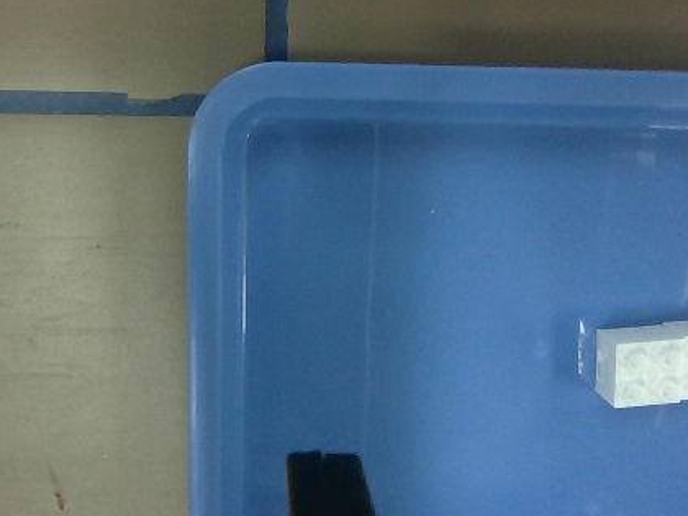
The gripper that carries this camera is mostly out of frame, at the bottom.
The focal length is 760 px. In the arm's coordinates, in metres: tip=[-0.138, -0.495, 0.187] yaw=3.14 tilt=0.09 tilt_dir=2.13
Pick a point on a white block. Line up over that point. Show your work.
White block: at (675, 361)
Going straight down, the gripper lands at: (273, 276)
Error right in the picture ≈ 0.183 m
Error up in the picture ≈ -0.042 m
Picture right, in the arm's axes = (cos(yaw), sin(yaw)) = (cos(3.14), sin(3.14)) = (-1.000, 0.002)
Picture up, in the arm's axes = (-sin(yaw), cos(yaw)) = (-0.002, -1.000)
Move = error right · picture right + error up · picture up = 0.183 · (-1.000, 0.002) + (-0.042) · (-0.002, -1.000) = (-0.183, 0.042) m
Target = tip + move = (-0.138, -0.495) + (-0.183, 0.042) = (-0.321, -0.453) m
Length of the move = √((-0.183)² + 0.042²) = 0.188 m
Lined up already (within 0.02 m)? 0.188 ≥ 0.02, so no
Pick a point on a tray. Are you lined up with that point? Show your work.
Tray: at (420, 238)
Going straight down, the gripper lands at: (273, 276)
Error right in the picture ≈ 0.068 m
Error up in the picture ≈ 0.016 m
Picture right, in the arm's axes = (cos(yaw), sin(yaw)) = (cos(3.14), sin(3.14)) = (-1.000, 0.002)
Picture up, in the arm's axes = (-sin(yaw), cos(yaw)) = (-0.002, -1.000)
Move = error right · picture right + error up · picture up = 0.068 · (-1.000, 0.002) + 0.016 · (-0.002, -1.000) = (-0.068, -0.016) m
Target = tip + move = (-0.138, -0.495) + (-0.068, -0.016) = (-0.206, -0.511) m
Length of the move = √((-0.068)² + (-0.016)²) = 0.070 m
Lined up (within 0.02 m)? 0.070 ≥ 0.02, so no
